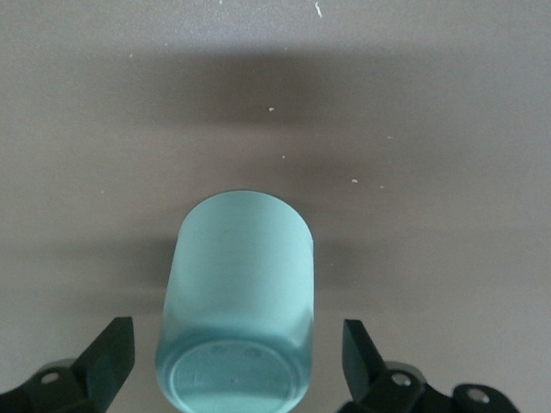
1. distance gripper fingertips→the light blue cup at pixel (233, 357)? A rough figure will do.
Approx. 0.05 m
